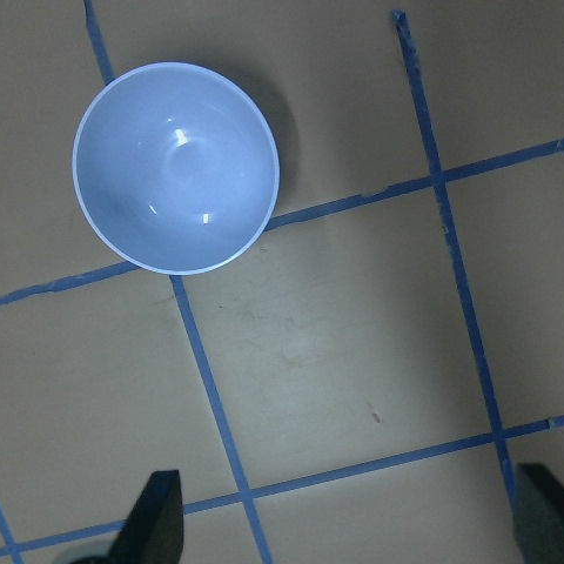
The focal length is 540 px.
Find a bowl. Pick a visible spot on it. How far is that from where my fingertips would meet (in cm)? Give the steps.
Where the fingertips would meet: pixel (343, 479), depth ≈ 16.0 cm
Bowl: pixel (174, 159), depth ≈ 45.2 cm
Ahead = object depth − fingertip depth = 45.2 − 16.0 = 29.2 cm
Right of the fingertips ≈ -11.8 cm
Down from the fingertips ≈ -16.1 cm
Total distance = √(ahead² + right² + down²) = √(29.2² + (-11.8)² + (-16.1)²) = 35.4 cm
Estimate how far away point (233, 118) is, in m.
0.422
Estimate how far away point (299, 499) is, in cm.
51.6
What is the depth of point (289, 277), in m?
0.478
